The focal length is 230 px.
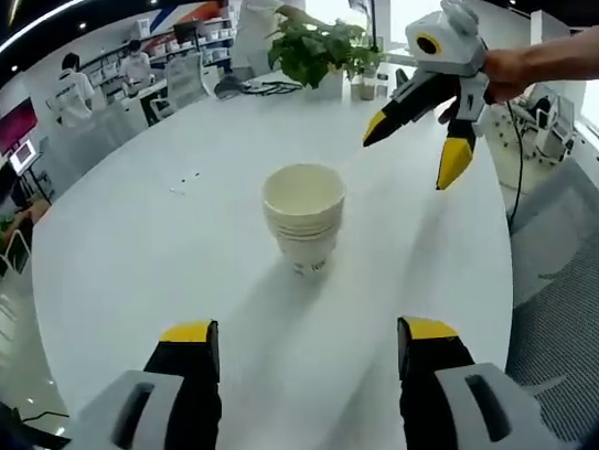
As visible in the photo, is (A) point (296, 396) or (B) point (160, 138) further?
(B) point (160, 138)

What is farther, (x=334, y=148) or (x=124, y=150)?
(x=124, y=150)

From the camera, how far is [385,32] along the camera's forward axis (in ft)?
11.932

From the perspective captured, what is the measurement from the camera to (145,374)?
5.4 centimetres

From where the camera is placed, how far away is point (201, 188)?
41.9 cm

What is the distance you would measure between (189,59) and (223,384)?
2.519 meters

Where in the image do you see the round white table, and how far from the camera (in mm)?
(146,268), 296 mm

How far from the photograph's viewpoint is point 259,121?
0.626m

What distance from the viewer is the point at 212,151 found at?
52.1 centimetres

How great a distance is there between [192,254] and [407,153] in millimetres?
455

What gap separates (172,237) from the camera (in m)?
0.336

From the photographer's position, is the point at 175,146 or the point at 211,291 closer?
the point at 211,291

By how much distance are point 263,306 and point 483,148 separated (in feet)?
2.133

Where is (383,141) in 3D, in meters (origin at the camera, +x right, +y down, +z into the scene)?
(0.192, -0.190, 0.486)

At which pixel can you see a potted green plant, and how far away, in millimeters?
(317,46), 555 millimeters

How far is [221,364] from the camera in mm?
205

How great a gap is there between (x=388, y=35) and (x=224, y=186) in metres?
5.668

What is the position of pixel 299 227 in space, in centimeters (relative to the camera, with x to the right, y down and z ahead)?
(0.0, 0.2, 18.8)

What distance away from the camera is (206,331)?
0.093 m
